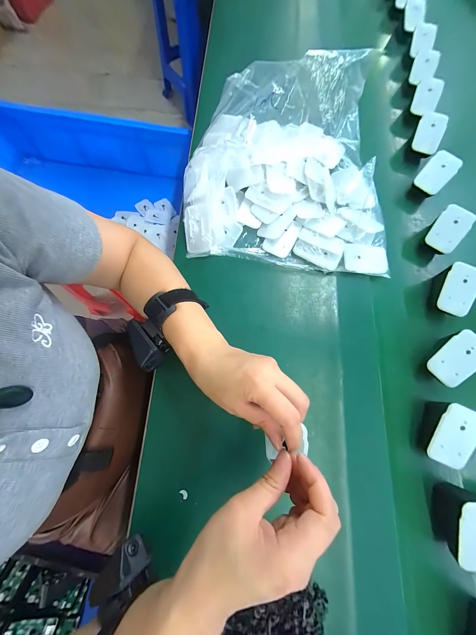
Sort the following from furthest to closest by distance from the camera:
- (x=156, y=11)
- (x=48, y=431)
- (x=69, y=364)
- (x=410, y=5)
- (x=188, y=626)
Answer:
(x=156, y=11)
(x=410, y=5)
(x=69, y=364)
(x=48, y=431)
(x=188, y=626)

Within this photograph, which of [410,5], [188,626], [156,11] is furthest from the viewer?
[156,11]

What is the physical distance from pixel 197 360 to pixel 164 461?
153mm

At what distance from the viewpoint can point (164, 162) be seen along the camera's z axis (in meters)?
0.62

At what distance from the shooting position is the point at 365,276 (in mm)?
331

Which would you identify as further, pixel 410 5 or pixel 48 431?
pixel 410 5

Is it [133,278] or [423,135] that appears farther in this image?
[423,135]

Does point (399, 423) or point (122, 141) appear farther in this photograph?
point (122, 141)

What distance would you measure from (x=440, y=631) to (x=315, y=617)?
136 millimetres

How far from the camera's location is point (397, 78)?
460 millimetres

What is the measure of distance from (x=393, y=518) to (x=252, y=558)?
0.799 ft

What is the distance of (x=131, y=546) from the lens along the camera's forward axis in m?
0.20

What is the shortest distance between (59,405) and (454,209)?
541mm

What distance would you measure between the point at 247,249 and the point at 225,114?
0.24m

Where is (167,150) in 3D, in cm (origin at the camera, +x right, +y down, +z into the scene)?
(-18.8, -44.4, 59.3)

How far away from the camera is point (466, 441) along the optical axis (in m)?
0.25

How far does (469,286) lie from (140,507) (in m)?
0.49

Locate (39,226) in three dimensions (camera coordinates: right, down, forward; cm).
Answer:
(-16.4, -7.5, 18.5)

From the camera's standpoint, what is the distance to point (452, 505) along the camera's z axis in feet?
0.84

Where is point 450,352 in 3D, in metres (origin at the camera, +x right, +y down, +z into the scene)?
(0.262, 0.043, 0.275)

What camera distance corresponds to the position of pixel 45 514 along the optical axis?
206 millimetres

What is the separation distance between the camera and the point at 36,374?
0.18 metres

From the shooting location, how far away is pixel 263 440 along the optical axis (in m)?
0.29
